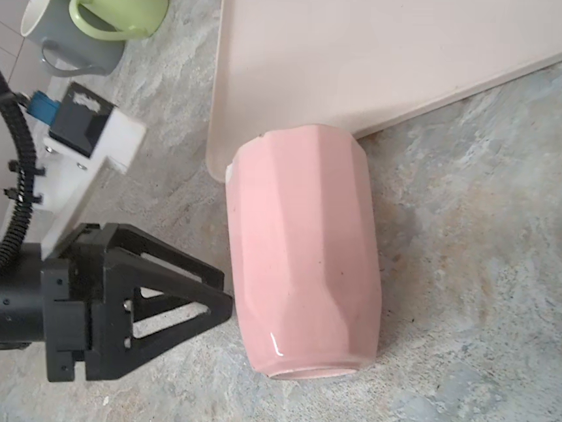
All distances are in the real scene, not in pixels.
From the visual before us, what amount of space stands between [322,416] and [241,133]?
0.738ft

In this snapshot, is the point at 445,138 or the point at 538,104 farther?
the point at 445,138

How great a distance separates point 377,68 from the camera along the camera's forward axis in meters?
0.311

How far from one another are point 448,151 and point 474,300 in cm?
8.3

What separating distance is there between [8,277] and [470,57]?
0.293 meters

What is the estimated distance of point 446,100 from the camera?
268 millimetres

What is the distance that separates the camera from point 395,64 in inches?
11.92

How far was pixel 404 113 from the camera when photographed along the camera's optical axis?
281 mm

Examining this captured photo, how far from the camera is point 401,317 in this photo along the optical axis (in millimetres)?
243

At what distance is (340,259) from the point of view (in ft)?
0.706

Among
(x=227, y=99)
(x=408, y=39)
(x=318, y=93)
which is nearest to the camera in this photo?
(x=408, y=39)

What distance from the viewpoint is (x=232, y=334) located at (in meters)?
0.315

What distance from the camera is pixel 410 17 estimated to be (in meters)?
0.309

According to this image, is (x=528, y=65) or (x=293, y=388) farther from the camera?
(x=293, y=388)

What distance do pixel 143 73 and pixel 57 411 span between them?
0.367 metres

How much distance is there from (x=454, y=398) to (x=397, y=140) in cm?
14.6

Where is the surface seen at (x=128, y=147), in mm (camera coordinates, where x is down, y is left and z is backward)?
(-34, 92, -267)

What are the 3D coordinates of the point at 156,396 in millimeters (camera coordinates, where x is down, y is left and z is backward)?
(141, 101, -343)

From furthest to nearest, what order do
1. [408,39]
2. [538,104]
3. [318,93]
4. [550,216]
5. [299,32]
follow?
1. [299,32]
2. [318,93]
3. [408,39]
4. [538,104]
5. [550,216]

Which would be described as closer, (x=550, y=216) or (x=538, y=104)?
(x=550, y=216)

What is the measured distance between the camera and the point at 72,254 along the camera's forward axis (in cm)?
25.7

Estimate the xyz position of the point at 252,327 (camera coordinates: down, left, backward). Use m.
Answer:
(0.056, 0.015, -0.217)

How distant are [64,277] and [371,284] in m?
0.165
